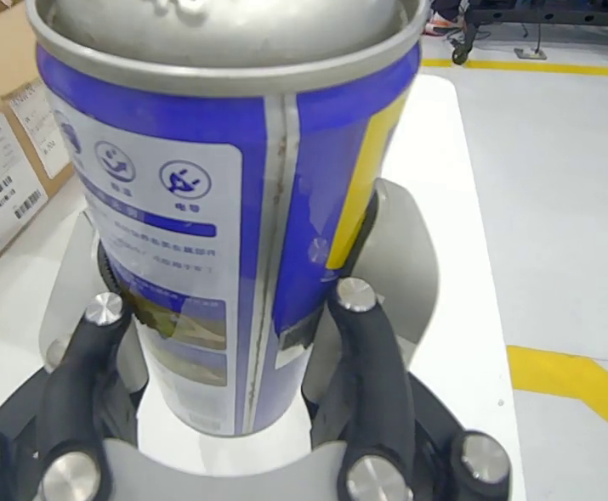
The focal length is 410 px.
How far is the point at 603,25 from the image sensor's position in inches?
73.16

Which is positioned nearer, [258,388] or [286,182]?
[286,182]

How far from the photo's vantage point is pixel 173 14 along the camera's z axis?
4.6 cm

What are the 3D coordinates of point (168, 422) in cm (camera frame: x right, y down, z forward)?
(-7.9, 10.1, 23.5)

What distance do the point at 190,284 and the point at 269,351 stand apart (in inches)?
1.22

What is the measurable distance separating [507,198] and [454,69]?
84.8 cm

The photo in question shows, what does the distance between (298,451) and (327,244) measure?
0.187 metres

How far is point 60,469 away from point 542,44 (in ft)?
8.196

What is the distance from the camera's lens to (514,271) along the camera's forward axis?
1.111 meters

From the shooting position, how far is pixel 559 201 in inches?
49.93

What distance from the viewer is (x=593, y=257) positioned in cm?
114.1

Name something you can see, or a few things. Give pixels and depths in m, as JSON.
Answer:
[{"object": "can", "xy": [222, 184], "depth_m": 0.059}]

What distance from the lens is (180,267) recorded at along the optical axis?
0.074 m

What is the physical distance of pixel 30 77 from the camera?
0.173 m

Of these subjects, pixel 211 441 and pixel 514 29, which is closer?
pixel 211 441

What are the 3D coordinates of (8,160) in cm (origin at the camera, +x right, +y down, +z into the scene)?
(-24.1, -7.2, 29.1)

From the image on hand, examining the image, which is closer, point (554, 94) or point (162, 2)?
point (162, 2)

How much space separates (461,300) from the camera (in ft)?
0.961
